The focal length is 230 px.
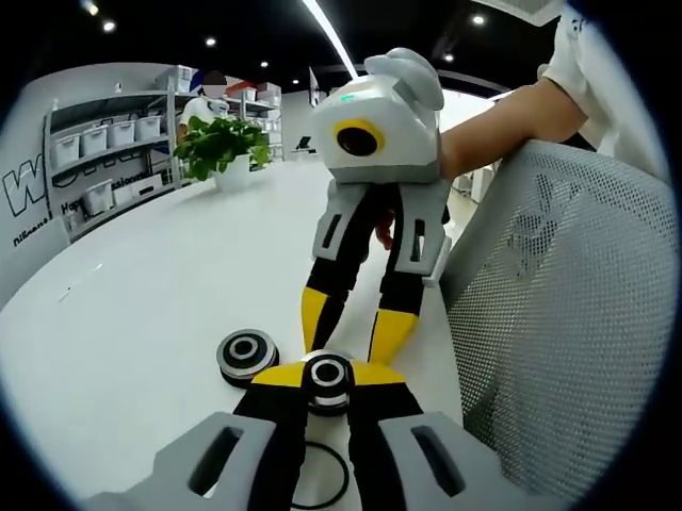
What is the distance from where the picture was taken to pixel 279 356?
0.151 meters

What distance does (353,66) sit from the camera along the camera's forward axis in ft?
10.844

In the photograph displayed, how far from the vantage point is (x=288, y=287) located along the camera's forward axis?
0.745 feet

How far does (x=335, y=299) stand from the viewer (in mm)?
151

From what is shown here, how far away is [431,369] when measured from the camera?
0.137 metres

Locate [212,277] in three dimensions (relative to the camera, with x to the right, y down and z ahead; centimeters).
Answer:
(-14.9, 2.1, 24.2)

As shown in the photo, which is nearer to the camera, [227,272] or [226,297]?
[226,297]

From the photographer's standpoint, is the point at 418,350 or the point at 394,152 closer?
the point at 394,152

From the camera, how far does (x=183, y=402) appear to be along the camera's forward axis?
0.341ft

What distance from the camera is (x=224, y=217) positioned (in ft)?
1.461

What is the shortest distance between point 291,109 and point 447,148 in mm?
6041

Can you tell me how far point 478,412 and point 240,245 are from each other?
350 millimetres

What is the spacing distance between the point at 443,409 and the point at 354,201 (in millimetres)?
155

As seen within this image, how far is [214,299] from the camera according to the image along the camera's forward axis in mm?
206

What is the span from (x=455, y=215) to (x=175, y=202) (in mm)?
3459

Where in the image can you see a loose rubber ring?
[345,475]

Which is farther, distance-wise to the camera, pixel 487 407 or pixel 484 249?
pixel 484 249

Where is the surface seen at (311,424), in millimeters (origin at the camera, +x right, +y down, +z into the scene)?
(-15, 96, 106)
